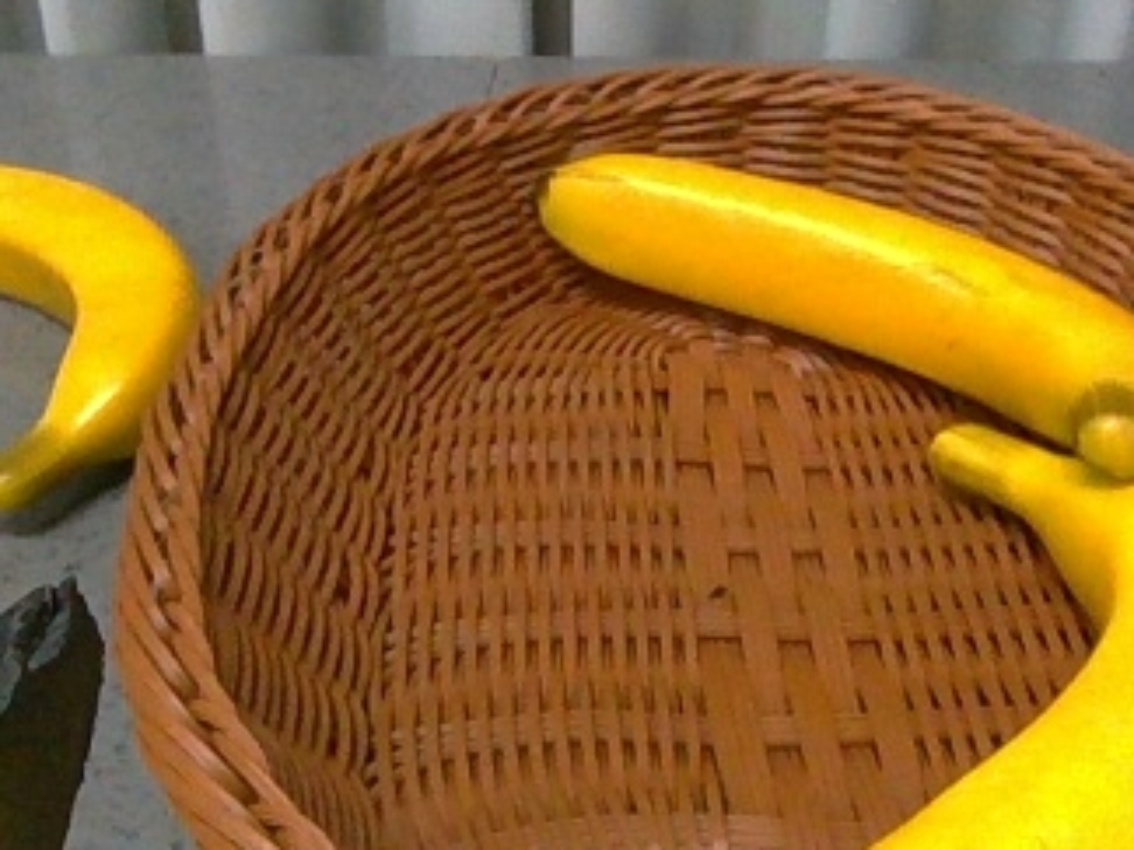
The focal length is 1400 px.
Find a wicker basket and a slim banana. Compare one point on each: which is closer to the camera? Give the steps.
Wicker basket: at (561, 603), depth ≈ 31.4 cm
Slim banana: at (904, 288), depth ≈ 36.2 cm
Comparison: 31.4 < 36.2
Closer to the camera: wicker basket
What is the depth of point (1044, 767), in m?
0.231
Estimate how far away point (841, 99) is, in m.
0.416
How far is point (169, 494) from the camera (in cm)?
26.2
